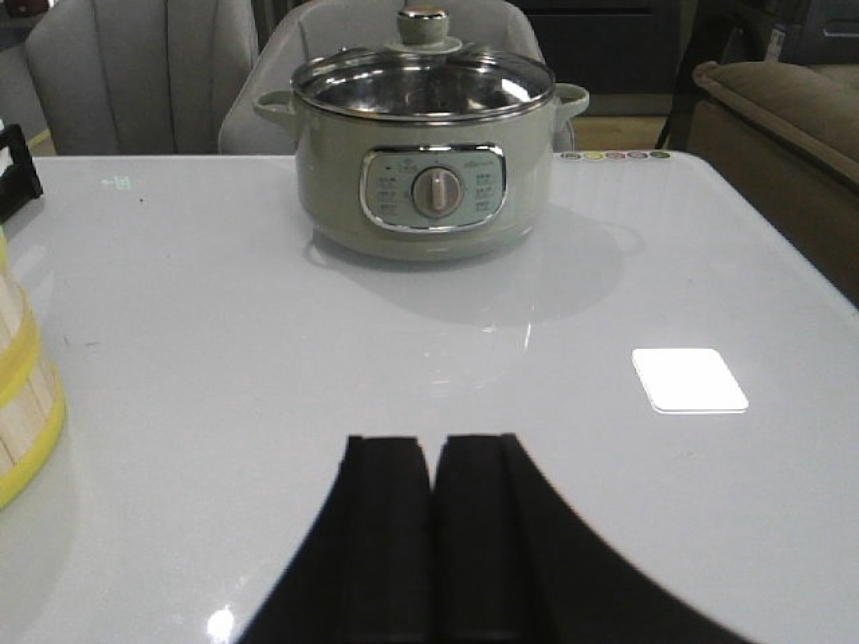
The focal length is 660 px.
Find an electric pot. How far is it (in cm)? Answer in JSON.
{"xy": [424, 133], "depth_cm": 51.3}
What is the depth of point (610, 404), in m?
0.440
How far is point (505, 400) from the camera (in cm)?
44.0
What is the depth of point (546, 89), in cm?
57.3
